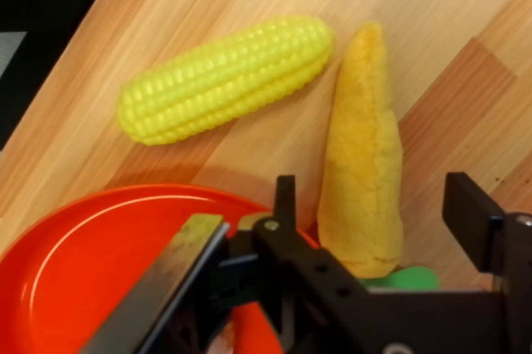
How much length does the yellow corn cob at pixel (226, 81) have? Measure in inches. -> 3.5in.
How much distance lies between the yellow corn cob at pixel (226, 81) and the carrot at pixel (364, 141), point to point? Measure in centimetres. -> 5.7cm.
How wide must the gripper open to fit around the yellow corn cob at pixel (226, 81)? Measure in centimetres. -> 3.1cm.
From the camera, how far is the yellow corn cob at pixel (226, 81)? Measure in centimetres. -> 15.3cm.
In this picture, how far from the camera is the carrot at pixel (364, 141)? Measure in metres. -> 0.162m.
